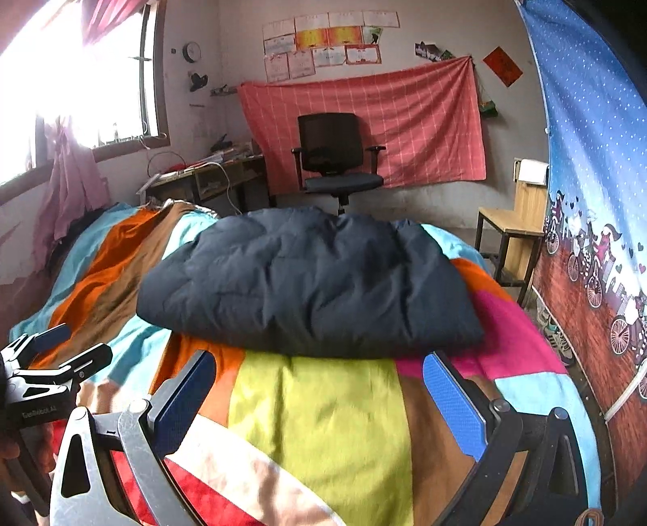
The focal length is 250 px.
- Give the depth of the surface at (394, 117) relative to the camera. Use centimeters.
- 149.1 cm
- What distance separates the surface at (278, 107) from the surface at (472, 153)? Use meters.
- 1.555 m
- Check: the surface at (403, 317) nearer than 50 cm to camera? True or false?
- True
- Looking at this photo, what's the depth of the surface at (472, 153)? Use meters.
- 1.495 m
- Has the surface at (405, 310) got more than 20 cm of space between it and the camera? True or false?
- True
